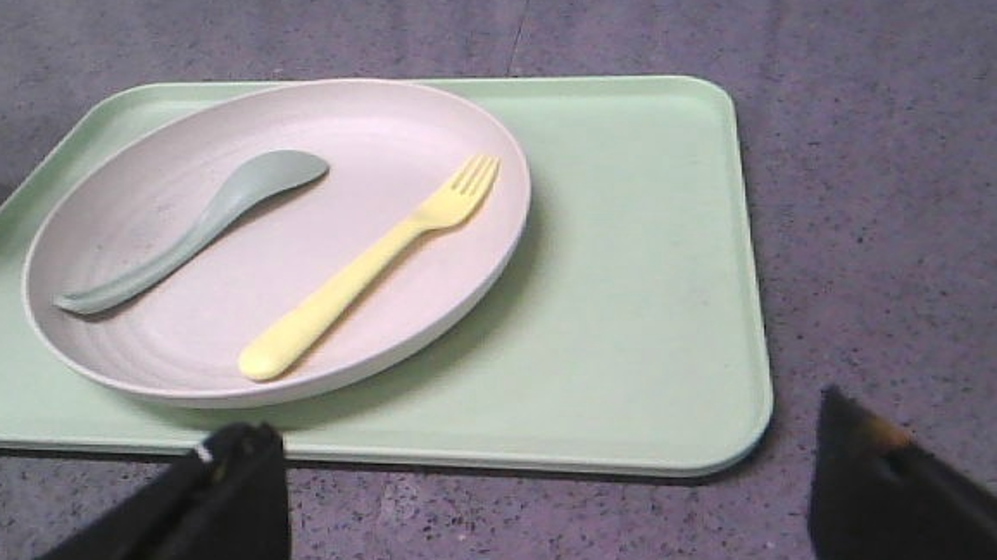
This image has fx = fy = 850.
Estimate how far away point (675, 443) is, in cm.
30.9
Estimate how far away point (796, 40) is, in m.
0.534
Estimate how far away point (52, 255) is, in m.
0.386
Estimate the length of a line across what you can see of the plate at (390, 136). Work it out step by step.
Real size: about 21.6 cm
Edge pixels: (29, 323), (526, 168)
Apparent size = sqrt((526 - 29)^2 + (323 - 168)^2) = 521 px
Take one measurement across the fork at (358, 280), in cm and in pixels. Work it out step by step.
Real size: about 15.5 cm
Edge pixels: (247, 374), (499, 162)
Apparent size = sqrt((499 - 247)^2 + (374 - 162)^2) = 329 px
